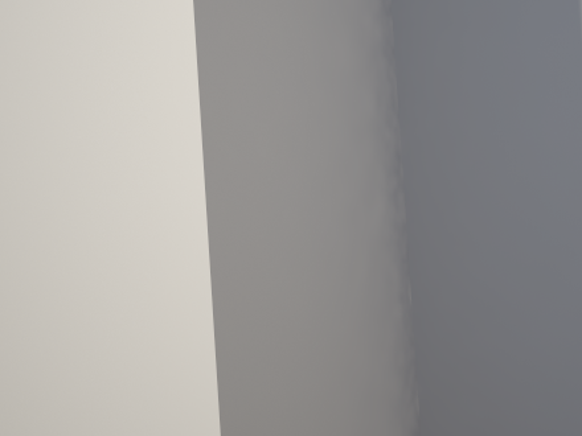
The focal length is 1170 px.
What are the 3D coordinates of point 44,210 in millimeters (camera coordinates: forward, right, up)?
(653, -132, 5)

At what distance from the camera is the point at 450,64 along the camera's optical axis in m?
0.74

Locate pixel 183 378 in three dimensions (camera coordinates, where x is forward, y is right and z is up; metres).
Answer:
(0.61, -0.05, -0.08)

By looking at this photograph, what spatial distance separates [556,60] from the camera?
70 cm

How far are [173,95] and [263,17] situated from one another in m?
0.08

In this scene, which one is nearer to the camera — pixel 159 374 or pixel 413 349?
pixel 159 374

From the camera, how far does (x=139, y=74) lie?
61 cm

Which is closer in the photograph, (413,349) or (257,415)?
(257,415)

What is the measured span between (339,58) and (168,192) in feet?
0.52

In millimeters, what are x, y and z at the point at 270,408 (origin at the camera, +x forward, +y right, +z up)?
(631, -10, -101)

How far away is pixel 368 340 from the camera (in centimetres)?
72

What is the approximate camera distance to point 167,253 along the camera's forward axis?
0.61 m

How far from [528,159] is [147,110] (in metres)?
0.24

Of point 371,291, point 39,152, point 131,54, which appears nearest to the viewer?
point 131,54

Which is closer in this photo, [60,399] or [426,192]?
[60,399]

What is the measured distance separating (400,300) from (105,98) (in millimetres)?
240

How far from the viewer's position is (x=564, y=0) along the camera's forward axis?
0.70 metres

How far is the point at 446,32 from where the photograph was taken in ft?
2.43

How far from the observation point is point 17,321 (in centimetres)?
67

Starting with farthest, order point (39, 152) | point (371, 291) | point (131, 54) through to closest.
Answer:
point (371, 291), point (39, 152), point (131, 54)

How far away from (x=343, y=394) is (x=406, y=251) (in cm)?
12

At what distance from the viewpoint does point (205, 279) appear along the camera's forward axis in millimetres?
595

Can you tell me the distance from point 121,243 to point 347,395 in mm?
167
